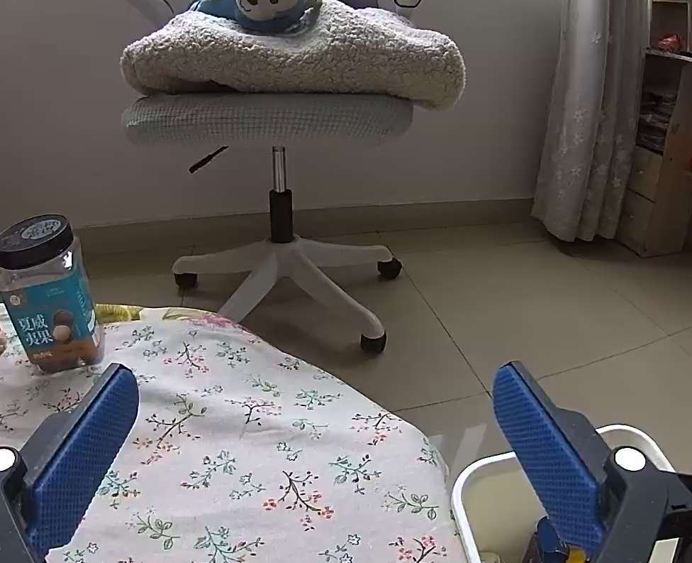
### What distance is pixel (0, 387) from the camera at? I need it in m. Just the number.
0.370

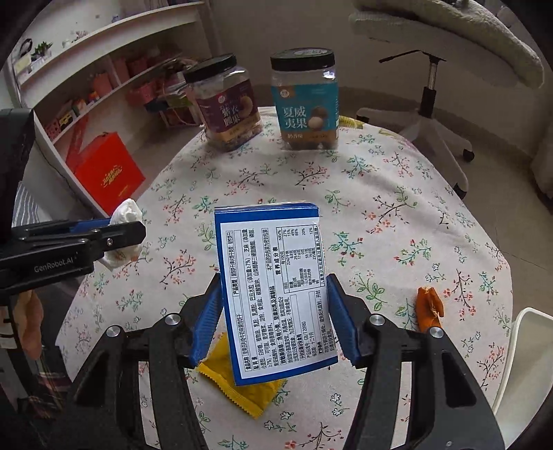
### What distance is pixel (438, 267) from the camera at? I need it in m. Just the number.
0.187

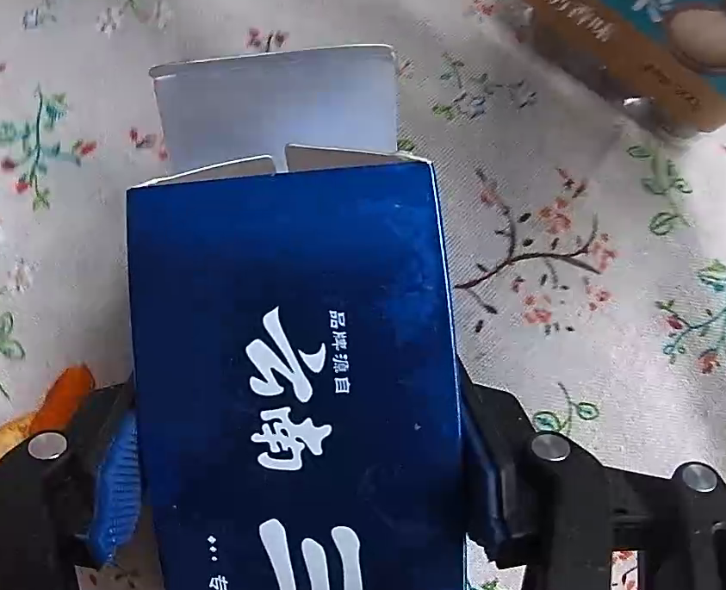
### What distance is pixel (546, 514) from the camera at? I need it in m. Just the number.
0.073

